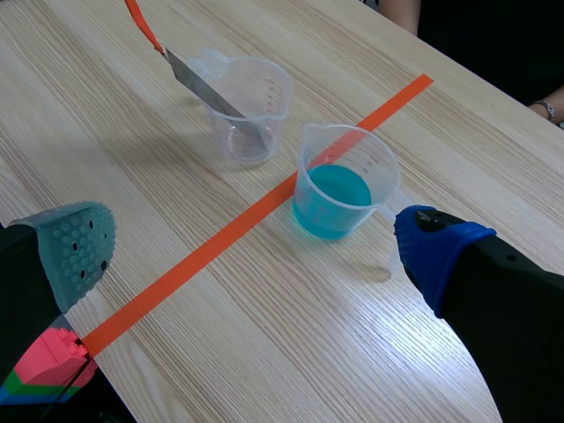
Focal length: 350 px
Q1. Could you estimate how far the surface at x=541, y=337 is from the camera? Answer in centimeters. Return JSON.
A1. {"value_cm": 6}

Q2. What distance is there between the surface at x=80, y=270 and the surface at x=341, y=342? Answer in centimeters. Return JSON.
A2. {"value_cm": 27}

Q3. Please determine how far apart the surface at x=137, y=271 and the surface at x=343, y=189 are. Answer in centimeters. Return JSON.
A3. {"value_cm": 22}

Q4. What's the camera depth reading for the surface at x=137, y=271? Answer in centimeters. Return JSON.
A4. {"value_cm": 34}

Q5. In this picture, how far from the camera is the surface at x=341, y=342? Answer in centimeters. Return JSON.
A5. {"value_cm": 32}

Q6. what's the gap in depth from the surface at x=80, y=270 to the surface at x=343, y=189
Answer in centimeters. Return JSON.
A6. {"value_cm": 26}

Q7. Give me the direct distance from the surface at x=338, y=91 to the surface at x=432, y=394. Answer in centimeters. Return JSON.
A7. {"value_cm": 38}

